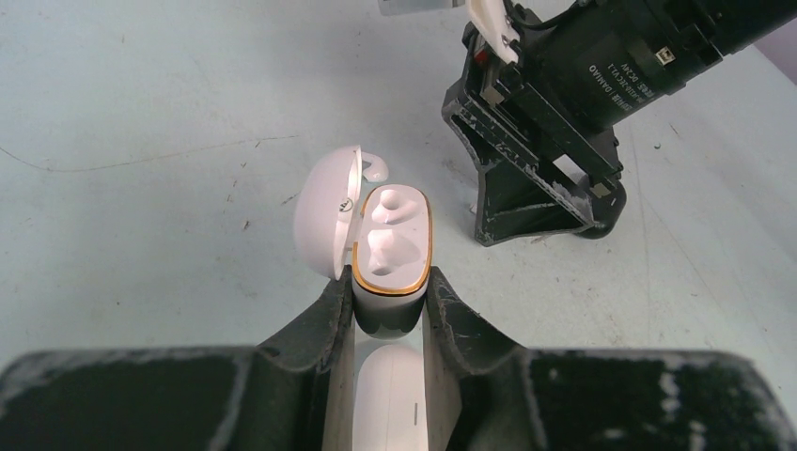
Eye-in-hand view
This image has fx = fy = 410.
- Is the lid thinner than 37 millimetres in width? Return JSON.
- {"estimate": true}
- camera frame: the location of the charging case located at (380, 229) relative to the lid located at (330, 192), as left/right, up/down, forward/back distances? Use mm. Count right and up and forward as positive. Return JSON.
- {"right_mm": 13, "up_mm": -10, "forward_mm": 8}
